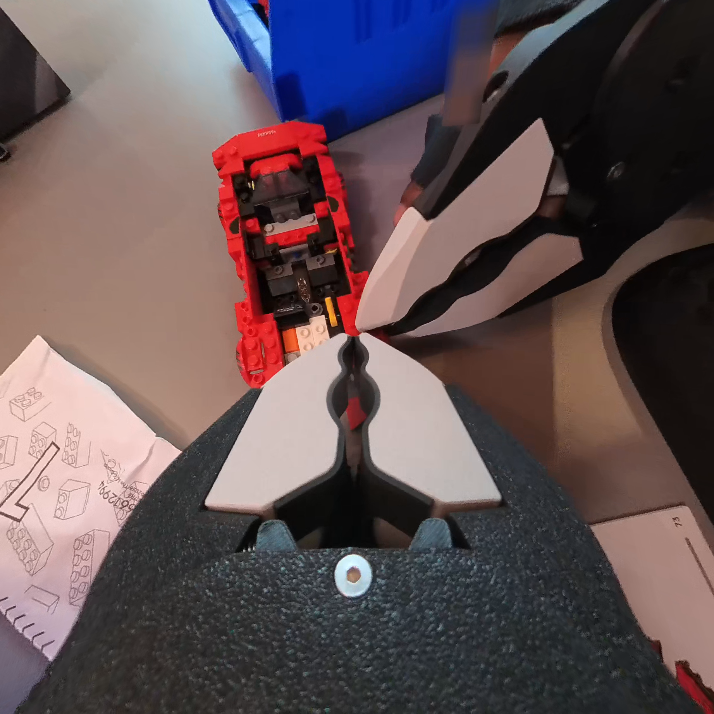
Determine the distance from the spot at (368, 701) to the spot at (64, 567). Use inches. Tell me briefly.
Answer: It comes to 6.9 in.
Find the distance between the spot at (5, 133) and the camera. Use inches. Tell me briefly.
Answer: About 9.6 in.
how far between the spot at (5, 133) and the spot at (570, 713)
Use inches. Tell me briefly.
Answer: My estimate is 16.8 in.
What is the depth value of the spot at (570, 713) in inches? Tell me briefly.
Answer: It's about 1.5 in away.
Nearer to camera: the spot at (604, 442), or the spot at (437, 17)? Tell me briefly.
Answer: The spot at (604, 442) sits closer.
Which of the spot at (368, 701) and the spot at (692, 453) is at the greater distance from the camera? Tell me briefly.
Answer: The spot at (692, 453), I'd say.
Compute the depth of the spot at (64, 567) in camera coordinates. Use inches. Tell me briefly.
Answer: It's roughly 5.5 in from the lens.
